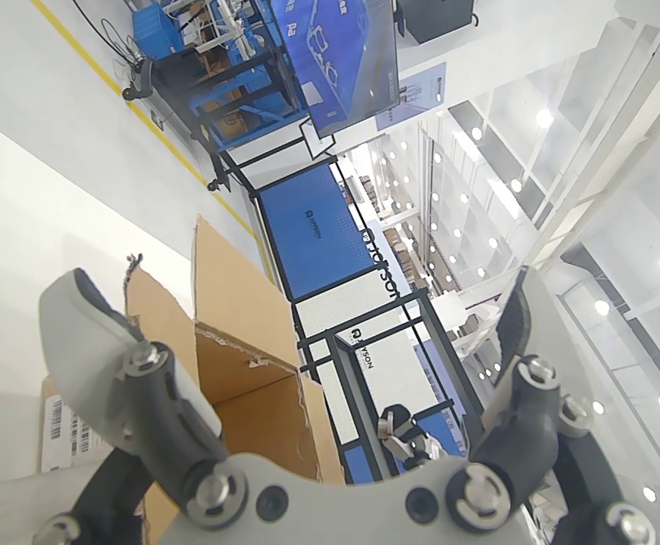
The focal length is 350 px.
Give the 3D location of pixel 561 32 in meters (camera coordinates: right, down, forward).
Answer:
(2.648, -2.747, 3.627)

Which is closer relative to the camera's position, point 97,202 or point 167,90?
point 97,202

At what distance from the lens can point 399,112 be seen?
3884 mm

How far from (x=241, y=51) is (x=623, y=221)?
857.8 centimetres

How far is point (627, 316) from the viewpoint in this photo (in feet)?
25.959

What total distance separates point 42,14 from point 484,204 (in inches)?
306.65

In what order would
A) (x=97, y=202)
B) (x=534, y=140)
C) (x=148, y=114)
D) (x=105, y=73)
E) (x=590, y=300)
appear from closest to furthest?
(x=97, y=202), (x=105, y=73), (x=148, y=114), (x=534, y=140), (x=590, y=300)

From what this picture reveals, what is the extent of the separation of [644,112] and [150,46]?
6.882 metres

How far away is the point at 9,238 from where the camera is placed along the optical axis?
35.4 centimetres

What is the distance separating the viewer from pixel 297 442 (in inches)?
22.09

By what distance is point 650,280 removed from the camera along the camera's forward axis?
7242mm

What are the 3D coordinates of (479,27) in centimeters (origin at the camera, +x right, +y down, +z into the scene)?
(154.7, -253.5, 336.6)

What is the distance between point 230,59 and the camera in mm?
2944

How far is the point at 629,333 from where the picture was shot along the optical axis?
7.924 m

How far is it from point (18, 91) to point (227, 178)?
1.913 meters

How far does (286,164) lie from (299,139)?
0.603m

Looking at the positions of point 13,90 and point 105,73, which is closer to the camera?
point 13,90

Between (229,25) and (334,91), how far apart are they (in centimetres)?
89.7

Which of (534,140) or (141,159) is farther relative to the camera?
(534,140)

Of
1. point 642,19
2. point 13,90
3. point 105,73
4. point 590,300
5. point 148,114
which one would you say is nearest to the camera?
point 13,90

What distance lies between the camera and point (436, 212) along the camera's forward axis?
26.119 feet

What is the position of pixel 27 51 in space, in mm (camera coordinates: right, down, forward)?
(-1329, -962, 1460)

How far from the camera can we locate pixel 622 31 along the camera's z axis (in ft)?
17.160
